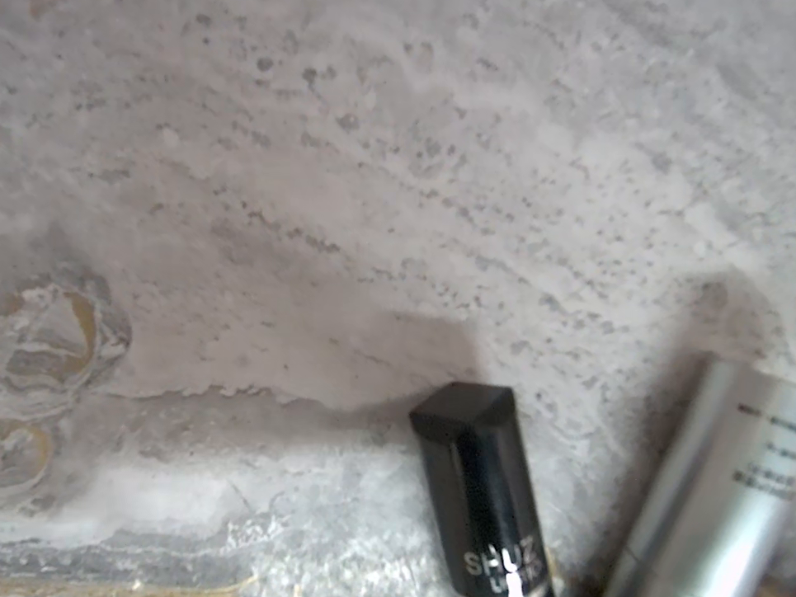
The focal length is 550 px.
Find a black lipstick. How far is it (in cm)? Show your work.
Position in the image: (486, 523)
Endpoints: (450, 581), (547, 558)
Apparent size = √((547 - 450)² + (581 - 558)²) = 100 px
True size ≈ 1.9 cm
Depth = focal length · true size / apparent size = 550 · 1.9 / 100 = 10.4 cm
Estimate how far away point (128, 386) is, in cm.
10.8
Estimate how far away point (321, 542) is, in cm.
12.0
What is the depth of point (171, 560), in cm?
11.8
